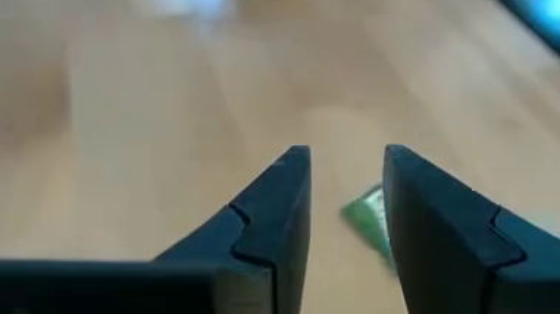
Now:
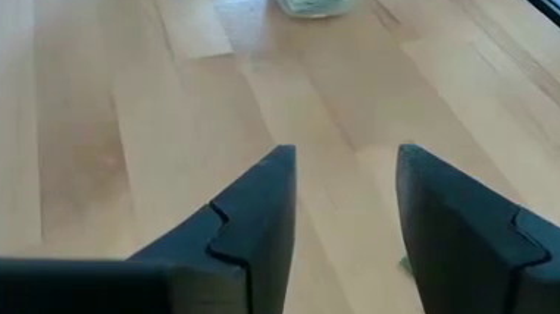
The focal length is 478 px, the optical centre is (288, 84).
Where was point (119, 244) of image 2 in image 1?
[58, 181]
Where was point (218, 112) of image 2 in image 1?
[171, 67]
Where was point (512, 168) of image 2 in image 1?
[459, 136]
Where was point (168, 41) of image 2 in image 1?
[126, 0]
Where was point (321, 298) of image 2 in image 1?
hidden
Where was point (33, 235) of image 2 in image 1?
out of view
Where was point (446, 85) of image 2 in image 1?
[401, 60]
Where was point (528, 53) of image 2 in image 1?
[483, 37]
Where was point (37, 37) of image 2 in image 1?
out of view
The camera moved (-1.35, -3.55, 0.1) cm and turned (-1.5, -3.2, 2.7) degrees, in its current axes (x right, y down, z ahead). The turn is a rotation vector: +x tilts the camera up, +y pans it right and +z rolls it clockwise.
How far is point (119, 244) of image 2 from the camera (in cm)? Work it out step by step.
Same point in image 1: (58, 181)
Lens distortion: small
With the camera's turn undone = (58, 181) rotated by (1.5, 3.2, -2.7) degrees = (95, 176)
Parallax in y = 176 - 244 = -68 px
Pixels from centre = 176 - 84 = 92 px
Depth = (focal length · move down - pixels from centre · move ahead) / parallax = (478 · (-3.55) - 92 · 0.1) / (-68) = (-1696.9 - 9.2) / (-68) = -1706.1 / (-68) = 25.1 cm
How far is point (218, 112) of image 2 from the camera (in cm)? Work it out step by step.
Same point in image 1: (171, 67)
Lens distortion: small
With the camera's turn undone = (171, 67) rotated by (1.5, 3.2, -2.7) degrees = (198, 60)
Parallax in y = 60 - 112 = -52 px
Pixels from centre = 60 - 84 = -24 px
Depth = (focal length · move down - pixels from centre · move ahead) / parallax = (478 · (-3.55) - (-24) · 0.1) / (-52) = (-1696.9 - (-2.4)) / (-52) = -1694.5 / (-52) = 32.6 cm
